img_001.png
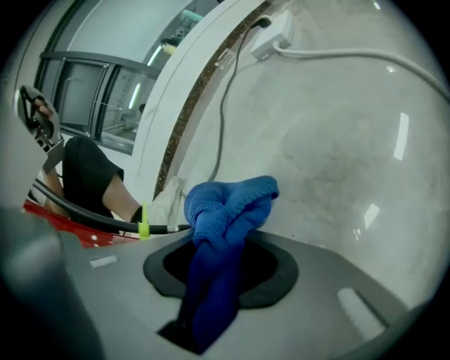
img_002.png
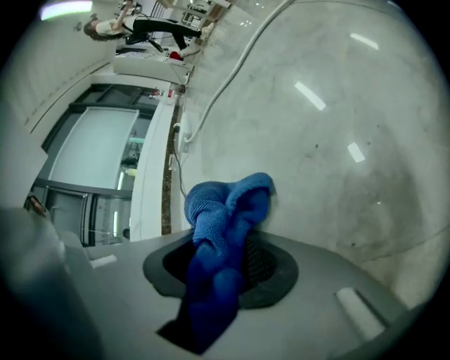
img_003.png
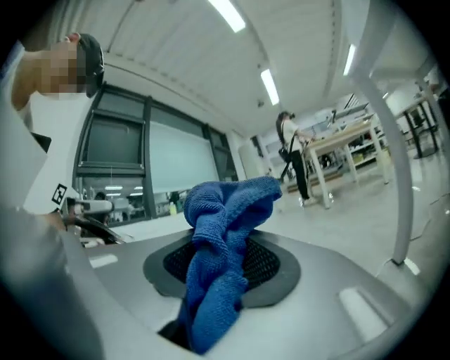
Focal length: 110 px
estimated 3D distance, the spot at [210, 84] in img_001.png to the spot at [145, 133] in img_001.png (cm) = 67.7
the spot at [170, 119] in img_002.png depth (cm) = 138.7
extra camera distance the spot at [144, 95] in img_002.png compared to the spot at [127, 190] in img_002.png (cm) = 73.6
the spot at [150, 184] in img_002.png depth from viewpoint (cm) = 95.2
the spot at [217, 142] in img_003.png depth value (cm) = 316.7
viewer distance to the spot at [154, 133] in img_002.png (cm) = 118.6
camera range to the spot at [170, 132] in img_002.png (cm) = 129.7
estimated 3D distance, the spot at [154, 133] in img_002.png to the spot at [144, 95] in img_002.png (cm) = 165.1
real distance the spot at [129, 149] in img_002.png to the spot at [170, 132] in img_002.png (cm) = 69.7
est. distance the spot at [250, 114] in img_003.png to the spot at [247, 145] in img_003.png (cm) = 112.6
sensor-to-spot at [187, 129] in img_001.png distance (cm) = 83.5
